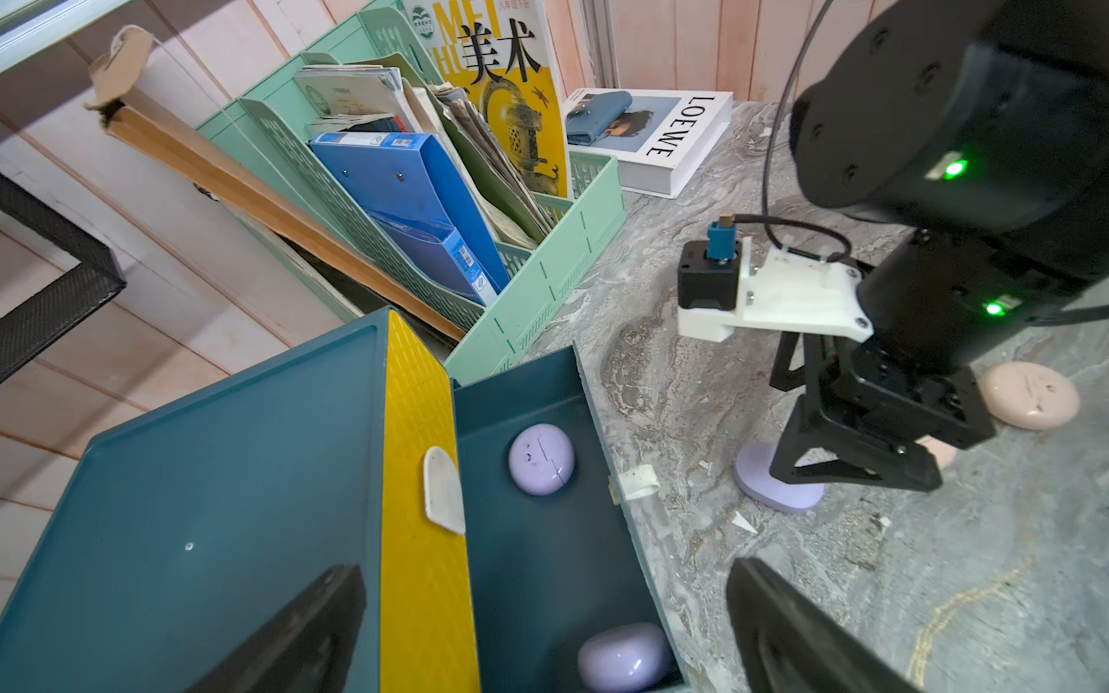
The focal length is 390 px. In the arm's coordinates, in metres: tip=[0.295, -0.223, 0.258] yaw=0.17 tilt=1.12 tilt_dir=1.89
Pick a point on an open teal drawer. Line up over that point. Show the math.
Open teal drawer: at (521, 391)
Spot straight below the gripper: (626, 615)
Gap right in the picture ≈ -0.062 m
Gap up in the picture ≈ 0.136 m
Picture right, in the arm's axes = (cos(yaw), sin(yaw)) = (cos(0.17), sin(0.17)) = (0.986, 0.169)
Picture up, in the arm's axes = (-sin(yaw), cos(yaw)) = (-0.169, 0.986)
Move = gap right · picture right + gap up · picture up = -0.062 · (0.986, 0.169) + 0.136 · (-0.169, 0.986) = (-0.084, 0.124) m
Goal = tip + move = (0.295, -0.223) + (-0.084, 0.124) = (0.211, -0.099) m
Distance to move = √((-0.084)² + 0.124²) = 0.150 m
Already lined up (within 0.02 m)? 0.150 ≥ 0.02, so no
